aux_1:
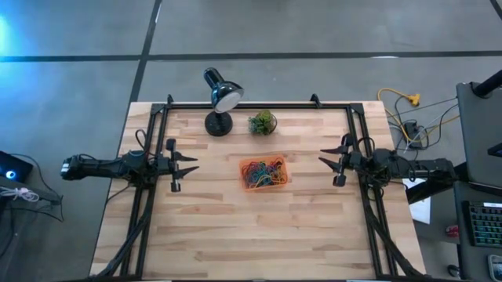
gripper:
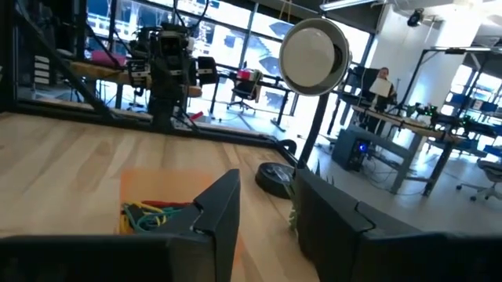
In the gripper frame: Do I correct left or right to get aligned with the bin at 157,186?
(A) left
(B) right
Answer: A
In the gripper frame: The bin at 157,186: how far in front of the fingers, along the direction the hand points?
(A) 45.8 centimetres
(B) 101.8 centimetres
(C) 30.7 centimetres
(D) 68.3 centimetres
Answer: C
